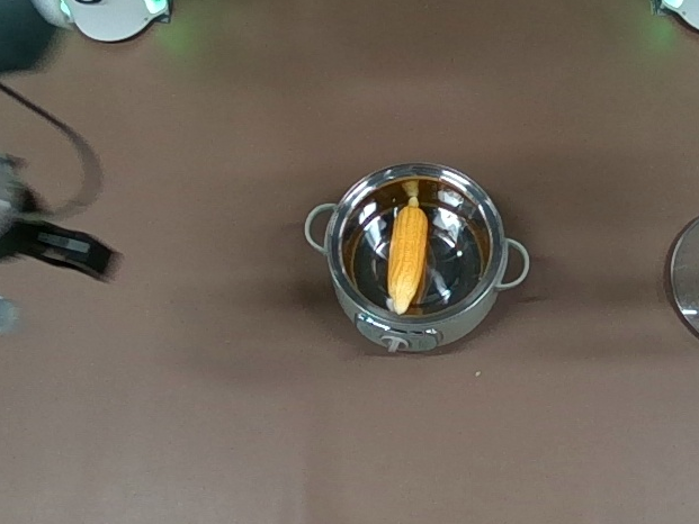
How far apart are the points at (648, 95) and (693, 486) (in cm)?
62.1
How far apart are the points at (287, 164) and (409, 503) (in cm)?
55.1
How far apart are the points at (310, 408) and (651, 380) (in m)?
0.49
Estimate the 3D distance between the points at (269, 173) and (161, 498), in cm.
51.1
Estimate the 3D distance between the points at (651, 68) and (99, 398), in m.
1.01
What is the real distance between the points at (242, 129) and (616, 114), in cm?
61.2
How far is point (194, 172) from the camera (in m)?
1.19
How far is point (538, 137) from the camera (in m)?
1.20
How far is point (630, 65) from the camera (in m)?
1.24
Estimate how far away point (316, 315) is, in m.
1.10
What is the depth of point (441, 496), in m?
1.01
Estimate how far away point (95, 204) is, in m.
1.18
